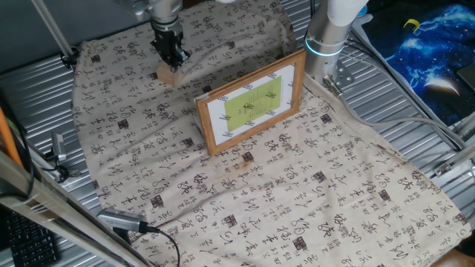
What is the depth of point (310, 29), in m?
1.05
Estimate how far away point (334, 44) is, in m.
1.04
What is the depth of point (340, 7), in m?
0.91
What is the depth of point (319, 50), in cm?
107.0
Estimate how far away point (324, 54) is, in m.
1.08
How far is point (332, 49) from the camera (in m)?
1.06
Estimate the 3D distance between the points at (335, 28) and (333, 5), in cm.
9.4
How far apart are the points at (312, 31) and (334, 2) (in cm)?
15.7
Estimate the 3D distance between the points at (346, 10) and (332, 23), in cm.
5.9
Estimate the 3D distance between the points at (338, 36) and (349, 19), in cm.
6.3
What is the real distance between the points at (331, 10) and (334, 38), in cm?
11.4
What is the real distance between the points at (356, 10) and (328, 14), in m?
0.07
